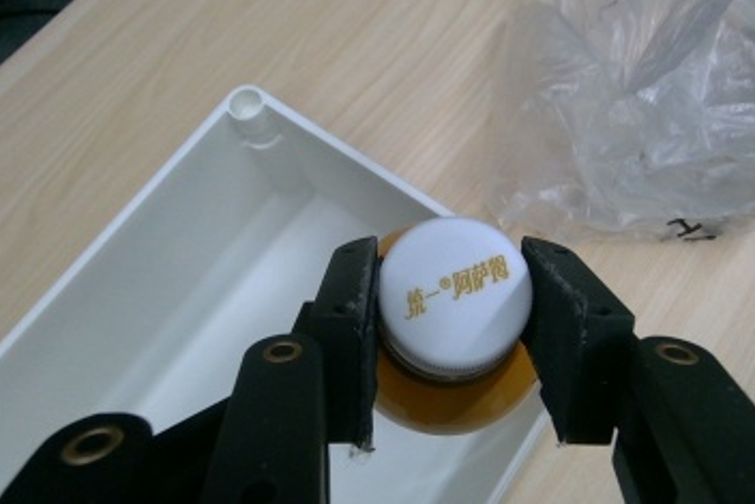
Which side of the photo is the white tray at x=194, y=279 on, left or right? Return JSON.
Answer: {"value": "left"}
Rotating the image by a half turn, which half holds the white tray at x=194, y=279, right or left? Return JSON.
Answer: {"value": "right"}
